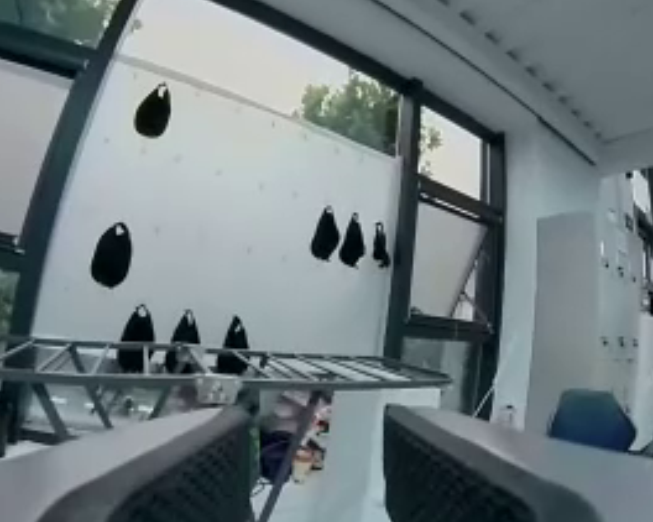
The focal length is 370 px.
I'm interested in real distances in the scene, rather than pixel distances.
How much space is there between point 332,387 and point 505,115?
2.50 metres

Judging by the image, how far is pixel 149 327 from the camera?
1.42 m

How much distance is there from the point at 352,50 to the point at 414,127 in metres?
0.60

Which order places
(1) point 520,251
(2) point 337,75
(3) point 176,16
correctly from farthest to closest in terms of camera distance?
(1) point 520,251 > (2) point 337,75 > (3) point 176,16

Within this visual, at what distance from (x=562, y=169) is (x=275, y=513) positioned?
300.2 centimetres

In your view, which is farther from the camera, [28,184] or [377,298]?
[377,298]

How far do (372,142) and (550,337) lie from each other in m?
1.61

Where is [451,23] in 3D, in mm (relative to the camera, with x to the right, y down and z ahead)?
(747, -1385, 1888)

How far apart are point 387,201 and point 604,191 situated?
8.861 ft

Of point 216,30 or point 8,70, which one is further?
point 216,30

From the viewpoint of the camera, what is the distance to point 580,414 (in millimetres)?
1597

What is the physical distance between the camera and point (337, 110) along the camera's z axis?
199.7cm

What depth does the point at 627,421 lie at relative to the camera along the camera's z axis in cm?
150.4

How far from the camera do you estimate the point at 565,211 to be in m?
2.61

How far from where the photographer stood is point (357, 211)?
6.558 feet

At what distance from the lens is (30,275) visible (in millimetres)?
1144

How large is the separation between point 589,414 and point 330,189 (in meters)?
1.74

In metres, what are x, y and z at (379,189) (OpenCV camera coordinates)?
(0.304, -0.406, 2.087)

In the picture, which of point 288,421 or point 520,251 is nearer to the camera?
point 288,421

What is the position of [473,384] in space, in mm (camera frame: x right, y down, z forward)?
(1018, 873, 2488)

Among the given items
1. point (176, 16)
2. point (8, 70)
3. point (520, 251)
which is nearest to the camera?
point (8, 70)

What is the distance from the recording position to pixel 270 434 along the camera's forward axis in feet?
5.25

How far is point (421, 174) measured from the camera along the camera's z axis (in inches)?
86.41
